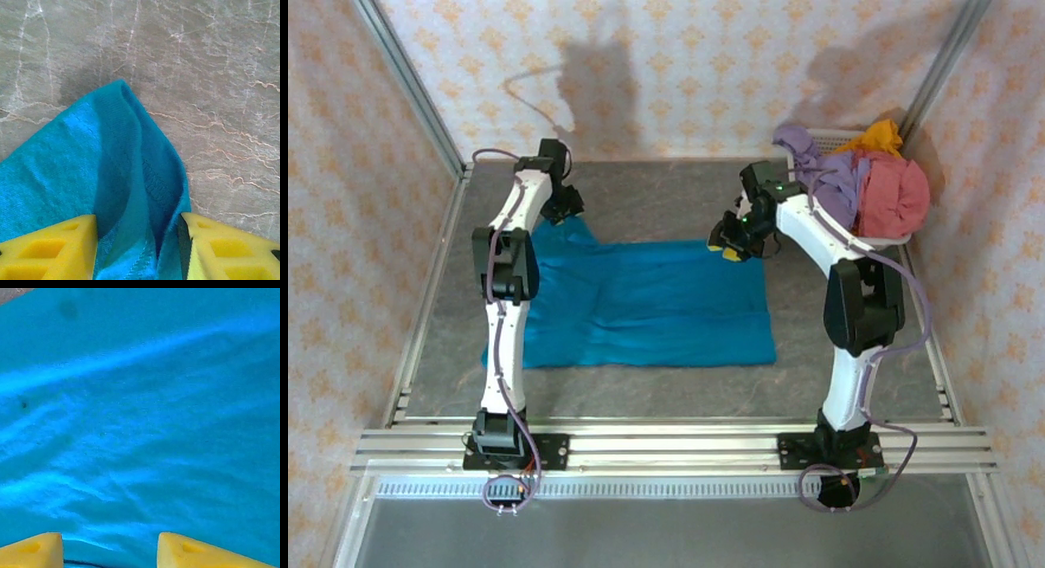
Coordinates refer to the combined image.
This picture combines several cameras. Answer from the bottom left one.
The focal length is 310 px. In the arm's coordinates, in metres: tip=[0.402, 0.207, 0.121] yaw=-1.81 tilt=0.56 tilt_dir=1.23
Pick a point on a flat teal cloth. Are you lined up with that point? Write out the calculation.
Flat teal cloth: pixel (130, 401)
Going straight down, the gripper lands at: (204, 437)
Gap right in the image ≈ -0.043 m
Gap up in the image ≈ 0.013 m
Image right, in the arm's axes = (cos(yaw), sin(yaw)) = (cos(-1.81), sin(-1.81)) = (-0.237, -0.972)
Image up, in the arm's axes = (-sin(yaw), cos(yaw)) = (0.972, -0.237)
Move = gap right * image right + gap up * image up = -0.043 * (-0.237, -0.972) + 0.013 * (0.972, -0.237) = (0.023, 0.039) m
Target = tip + move = (0.402, 0.207) + (0.023, 0.039) = (0.425, 0.246) m
Distance to move = sqrt(0.023^2 + 0.039^2) = 0.045 m
Lined up (within 0.02 m)? 0.045 >= 0.02, so no
